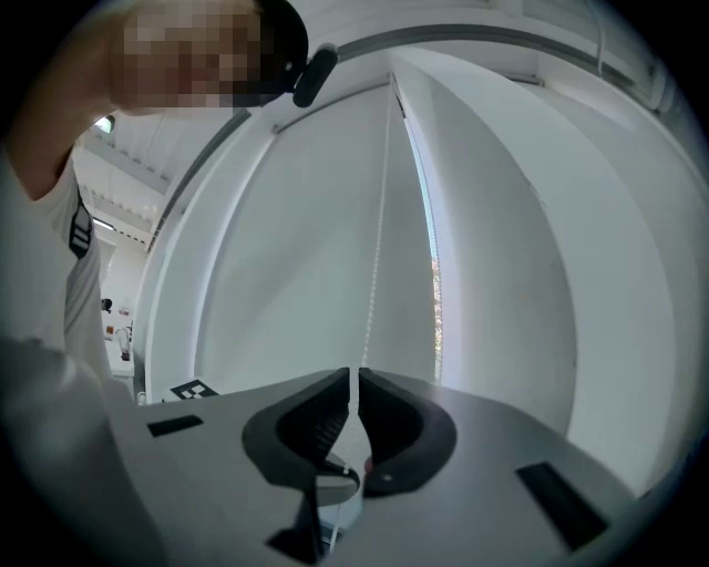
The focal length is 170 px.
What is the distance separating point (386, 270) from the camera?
0.287 meters

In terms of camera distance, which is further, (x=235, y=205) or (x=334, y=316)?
(x=235, y=205)

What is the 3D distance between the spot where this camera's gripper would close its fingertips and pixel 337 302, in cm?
19.7

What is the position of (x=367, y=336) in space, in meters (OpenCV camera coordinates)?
(0.020, 0.084, 0.266)

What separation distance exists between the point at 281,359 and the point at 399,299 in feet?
0.839

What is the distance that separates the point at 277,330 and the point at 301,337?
66mm

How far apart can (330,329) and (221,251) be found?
0.544 meters

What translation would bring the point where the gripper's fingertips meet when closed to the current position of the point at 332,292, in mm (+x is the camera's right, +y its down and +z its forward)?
(-34, -38, 203)

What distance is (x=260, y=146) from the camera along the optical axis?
65.3cm

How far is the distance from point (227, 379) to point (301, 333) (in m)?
0.279

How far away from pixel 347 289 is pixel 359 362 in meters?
0.128

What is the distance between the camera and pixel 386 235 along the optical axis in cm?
30.6

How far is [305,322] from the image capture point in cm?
31.1

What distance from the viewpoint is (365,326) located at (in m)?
0.272

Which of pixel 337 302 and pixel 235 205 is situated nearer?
pixel 337 302

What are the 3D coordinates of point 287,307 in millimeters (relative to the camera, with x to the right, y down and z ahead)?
(-142, 47, 335)

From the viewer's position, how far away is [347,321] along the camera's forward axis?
0.934 feet

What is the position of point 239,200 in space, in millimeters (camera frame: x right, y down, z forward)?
(-491, -358, 587)

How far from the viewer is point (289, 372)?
11.44 inches

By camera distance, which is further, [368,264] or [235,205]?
[235,205]

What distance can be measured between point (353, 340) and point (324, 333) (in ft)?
0.190

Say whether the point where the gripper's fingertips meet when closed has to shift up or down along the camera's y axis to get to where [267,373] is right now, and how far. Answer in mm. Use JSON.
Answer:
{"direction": "down", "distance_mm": 135}

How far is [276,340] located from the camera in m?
0.322

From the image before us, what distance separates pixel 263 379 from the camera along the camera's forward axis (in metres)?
0.305
